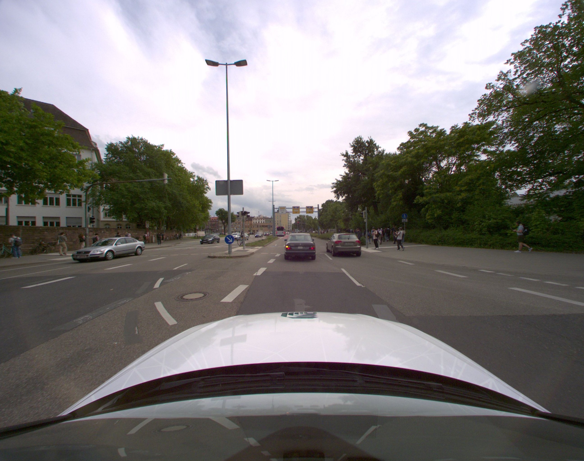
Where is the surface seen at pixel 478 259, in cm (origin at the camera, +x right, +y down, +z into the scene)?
(906, 148, 1083)

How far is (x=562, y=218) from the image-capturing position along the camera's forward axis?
1466cm

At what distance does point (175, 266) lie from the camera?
9.36 meters

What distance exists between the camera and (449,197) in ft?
60.6

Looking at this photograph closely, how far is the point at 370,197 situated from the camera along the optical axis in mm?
37135

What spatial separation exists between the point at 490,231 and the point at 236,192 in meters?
18.1

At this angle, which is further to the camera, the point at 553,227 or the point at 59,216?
the point at 59,216

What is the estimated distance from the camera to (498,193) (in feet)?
62.3

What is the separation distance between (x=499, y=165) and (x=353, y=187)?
2063 centimetres

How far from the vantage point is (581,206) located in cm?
1331

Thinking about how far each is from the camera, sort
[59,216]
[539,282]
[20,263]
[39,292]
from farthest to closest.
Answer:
[59,216], [20,263], [539,282], [39,292]

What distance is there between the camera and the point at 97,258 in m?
14.4

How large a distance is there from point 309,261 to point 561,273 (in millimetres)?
9310

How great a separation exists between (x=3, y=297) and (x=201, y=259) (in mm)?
6700

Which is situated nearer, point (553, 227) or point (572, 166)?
point (553, 227)

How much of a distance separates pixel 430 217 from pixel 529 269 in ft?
38.6

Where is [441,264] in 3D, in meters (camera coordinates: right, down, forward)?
(6.62, 1.59, 9.97)

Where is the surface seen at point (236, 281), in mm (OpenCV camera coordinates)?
(-1815, 1556, 6632)

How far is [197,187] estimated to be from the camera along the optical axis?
45.2 m

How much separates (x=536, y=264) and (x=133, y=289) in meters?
14.8

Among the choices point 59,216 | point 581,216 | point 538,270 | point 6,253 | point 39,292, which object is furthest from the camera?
point 59,216

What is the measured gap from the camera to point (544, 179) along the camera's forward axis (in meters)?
18.0

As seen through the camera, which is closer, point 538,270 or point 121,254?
point 538,270
